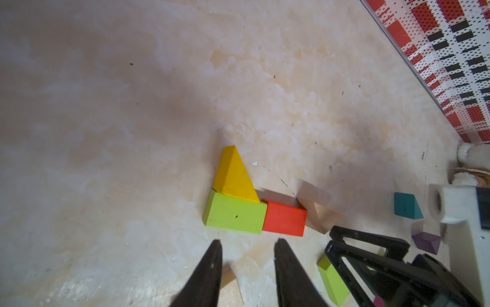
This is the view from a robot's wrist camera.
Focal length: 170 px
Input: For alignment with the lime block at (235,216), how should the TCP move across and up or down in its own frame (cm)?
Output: Move the gripper 1.1 cm to the left and 3.8 cm down.
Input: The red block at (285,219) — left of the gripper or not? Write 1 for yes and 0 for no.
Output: 0
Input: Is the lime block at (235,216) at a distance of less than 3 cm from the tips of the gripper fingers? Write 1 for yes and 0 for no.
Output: 0
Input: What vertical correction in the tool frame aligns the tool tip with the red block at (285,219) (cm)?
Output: In the end effector's frame, the vertical correction needed to align with the red block at (285,219) is 6.1 cm down.
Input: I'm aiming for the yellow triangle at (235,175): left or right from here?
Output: Looks like left.
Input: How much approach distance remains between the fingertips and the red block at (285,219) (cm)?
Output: Close to 7.8 cm.
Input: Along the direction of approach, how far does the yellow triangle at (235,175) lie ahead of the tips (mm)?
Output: Looks like 64 mm.
